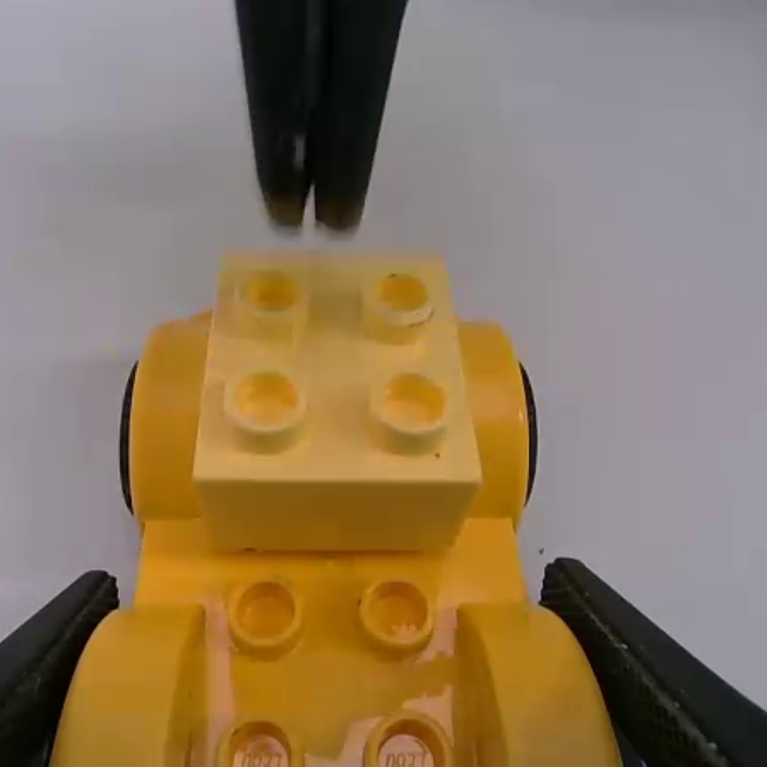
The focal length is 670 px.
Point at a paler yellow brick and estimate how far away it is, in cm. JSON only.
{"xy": [336, 507], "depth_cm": 8.0}
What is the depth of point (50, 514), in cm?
11.3
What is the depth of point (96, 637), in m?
0.075
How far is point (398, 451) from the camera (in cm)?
7.7
